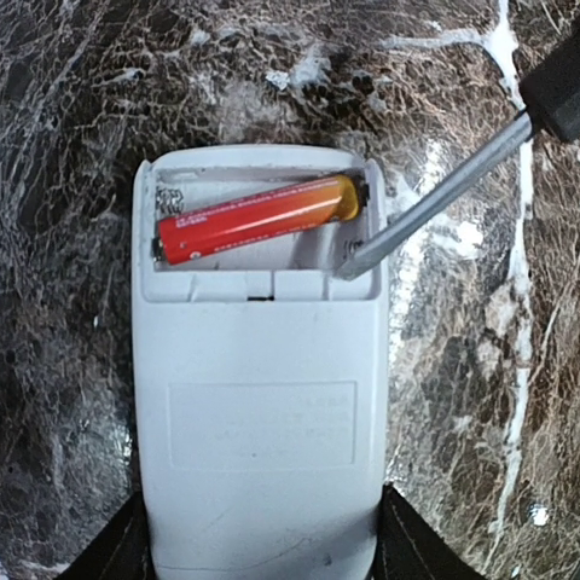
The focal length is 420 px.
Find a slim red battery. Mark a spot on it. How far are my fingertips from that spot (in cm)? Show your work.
Where the fingertips would meet: at (264, 510), depth ~ 9.2 cm
Slim red battery: at (306, 206), depth ~ 8.5 cm
Ahead = object depth - fingertip depth = 8.5 - 9.2 = -0.7 cm
Right of the fingertips ~ 0.8 cm
Down from the fingertips ~ -7.2 cm
Straight-line distance = sqrt(ahead**2 + right**2 + down**2) = sqrt((-0.7)**2 + 0.8**2 + (-7.2)**2) = 7.3 cm
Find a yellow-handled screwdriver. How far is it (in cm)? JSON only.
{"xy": [563, 99], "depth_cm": 4.1}
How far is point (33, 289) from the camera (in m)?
0.096
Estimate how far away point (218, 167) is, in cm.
8.8
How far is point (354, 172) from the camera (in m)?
0.088
